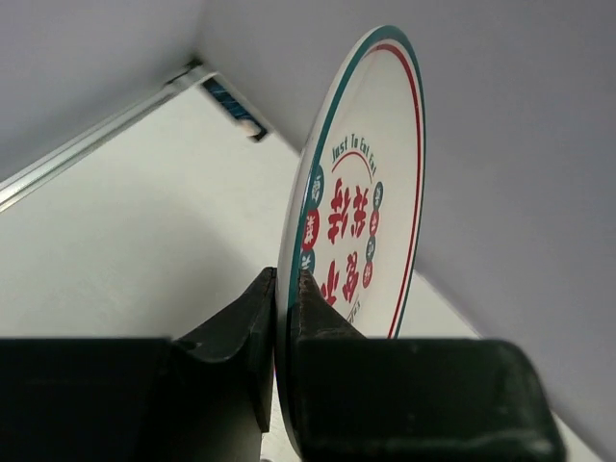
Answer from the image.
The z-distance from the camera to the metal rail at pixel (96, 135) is 433mm.
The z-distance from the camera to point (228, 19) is 476mm.
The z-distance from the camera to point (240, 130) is 516mm.
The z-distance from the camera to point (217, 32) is 498mm.
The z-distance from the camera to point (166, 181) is 445mm.
